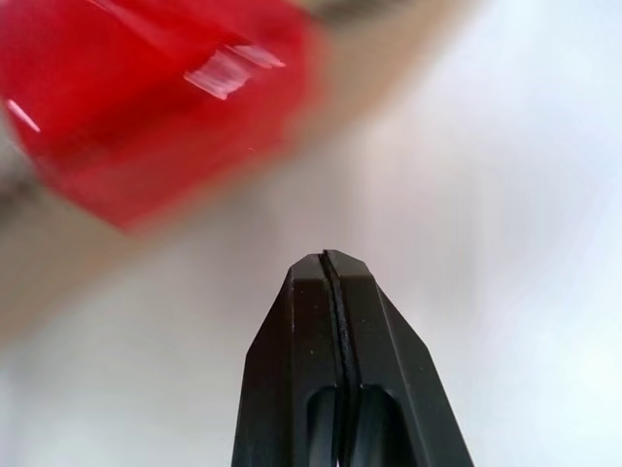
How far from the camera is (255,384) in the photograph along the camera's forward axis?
0.198 ft

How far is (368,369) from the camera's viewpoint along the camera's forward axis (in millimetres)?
59

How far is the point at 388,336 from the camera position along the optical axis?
0.215 feet

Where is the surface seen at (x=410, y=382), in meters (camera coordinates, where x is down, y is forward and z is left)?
(0.024, 0.060, -0.017)

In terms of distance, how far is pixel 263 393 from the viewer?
5.8 centimetres

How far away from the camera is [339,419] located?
0.200ft

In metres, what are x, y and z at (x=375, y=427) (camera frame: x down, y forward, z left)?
(0.031, 0.060, -0.011)

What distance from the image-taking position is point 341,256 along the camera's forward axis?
8.8cm

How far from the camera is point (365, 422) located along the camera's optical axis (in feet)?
0.20

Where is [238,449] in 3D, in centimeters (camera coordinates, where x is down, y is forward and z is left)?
(3.1, 5.5, 0.9)

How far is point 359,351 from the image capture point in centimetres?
6.2

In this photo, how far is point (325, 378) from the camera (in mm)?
57
